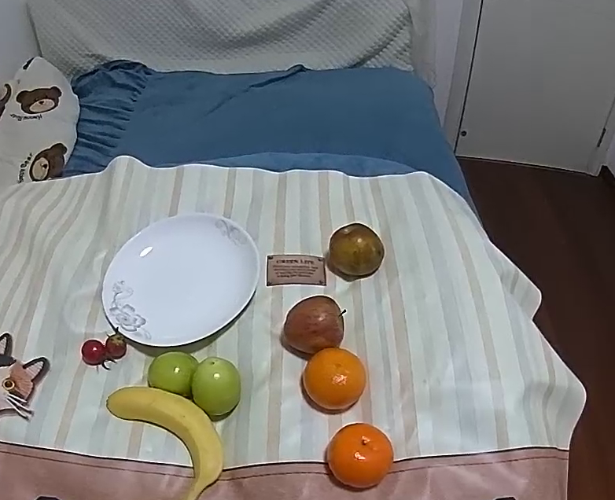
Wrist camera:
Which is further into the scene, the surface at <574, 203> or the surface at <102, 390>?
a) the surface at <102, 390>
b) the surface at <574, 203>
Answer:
b) the surface at <574, 203>
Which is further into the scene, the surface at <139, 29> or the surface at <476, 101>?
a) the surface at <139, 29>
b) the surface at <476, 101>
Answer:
b) the surface at <476, 101>
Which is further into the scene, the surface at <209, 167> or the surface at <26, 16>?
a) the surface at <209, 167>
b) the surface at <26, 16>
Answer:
b) the surface at <26, 16>
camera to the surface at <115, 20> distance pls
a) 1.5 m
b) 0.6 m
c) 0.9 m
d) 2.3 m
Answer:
a) 1.5 m
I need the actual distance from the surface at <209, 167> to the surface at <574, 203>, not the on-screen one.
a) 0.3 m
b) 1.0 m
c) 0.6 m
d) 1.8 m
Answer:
d) 1.8 m
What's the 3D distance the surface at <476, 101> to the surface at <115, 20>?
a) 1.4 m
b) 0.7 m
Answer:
a) 1.4 m
